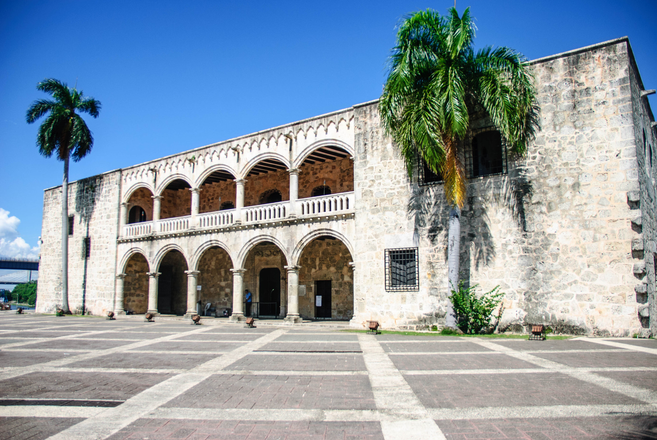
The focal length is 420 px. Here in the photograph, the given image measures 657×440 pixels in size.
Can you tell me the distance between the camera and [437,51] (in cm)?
1253

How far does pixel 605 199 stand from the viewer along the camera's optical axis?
11266 mm

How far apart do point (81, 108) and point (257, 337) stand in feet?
63.6

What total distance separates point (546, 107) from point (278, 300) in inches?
550

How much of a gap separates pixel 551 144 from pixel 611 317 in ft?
16.2

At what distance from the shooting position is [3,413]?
15.9ft

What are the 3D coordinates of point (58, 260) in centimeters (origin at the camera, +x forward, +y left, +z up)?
(2478, 1588, -238)

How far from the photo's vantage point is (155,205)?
21.2 m

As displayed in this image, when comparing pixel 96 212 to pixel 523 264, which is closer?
pixel 523 264

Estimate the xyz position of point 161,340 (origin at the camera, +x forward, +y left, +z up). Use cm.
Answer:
(1148, 455, -330)

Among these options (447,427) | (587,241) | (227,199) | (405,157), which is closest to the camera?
(447,427)

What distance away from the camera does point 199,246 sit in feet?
63.1

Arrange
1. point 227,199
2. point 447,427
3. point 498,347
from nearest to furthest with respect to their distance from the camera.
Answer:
1. point 447,427
2. point 498,347
3. point 227,199

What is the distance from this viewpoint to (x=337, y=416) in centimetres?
473

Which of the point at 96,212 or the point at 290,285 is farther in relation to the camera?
the point at 96,212

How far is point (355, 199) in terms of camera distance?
15.2m

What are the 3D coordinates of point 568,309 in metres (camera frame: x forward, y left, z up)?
(11.41, -6.52, -2.42)

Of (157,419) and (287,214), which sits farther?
(287,214)

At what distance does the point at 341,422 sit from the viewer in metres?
4.52

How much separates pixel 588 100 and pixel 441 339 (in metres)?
7.79

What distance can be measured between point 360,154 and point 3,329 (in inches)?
550

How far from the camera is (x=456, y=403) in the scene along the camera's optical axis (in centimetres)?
512

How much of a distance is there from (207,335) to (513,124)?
430 inches
